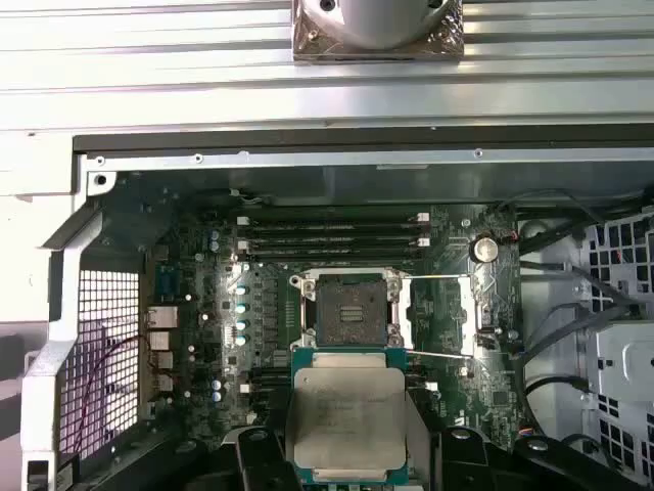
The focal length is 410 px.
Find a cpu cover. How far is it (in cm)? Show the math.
Pixel: (332, 30)
Opposite edges: (293, 30), (462, 30)
Size in pixels = 462 - 293 = 169 px
Physical size ~ 15.5 cm
Distance from the camera = focal length * physical size / size in pixels = 410 * 15.5 / 169 = 37.6 cm
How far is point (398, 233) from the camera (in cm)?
34.2
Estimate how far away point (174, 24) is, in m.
0.392
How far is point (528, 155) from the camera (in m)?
0.198
